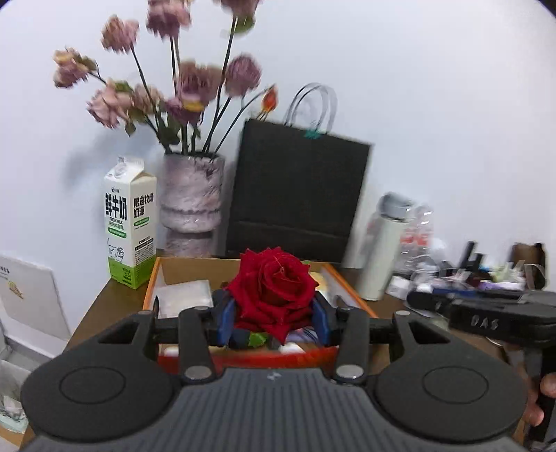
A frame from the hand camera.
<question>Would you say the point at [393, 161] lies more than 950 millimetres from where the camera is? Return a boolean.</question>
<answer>False</answer>
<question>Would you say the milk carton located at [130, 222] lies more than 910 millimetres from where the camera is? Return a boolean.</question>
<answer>False</answer>
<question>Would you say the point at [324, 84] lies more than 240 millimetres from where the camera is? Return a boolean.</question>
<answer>True</answer>
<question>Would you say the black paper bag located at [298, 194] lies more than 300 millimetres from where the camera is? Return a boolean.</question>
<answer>True</answer>
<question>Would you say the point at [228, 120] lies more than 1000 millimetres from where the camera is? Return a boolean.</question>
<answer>False</answer>
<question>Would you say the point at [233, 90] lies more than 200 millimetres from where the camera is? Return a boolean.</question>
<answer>True</answer>
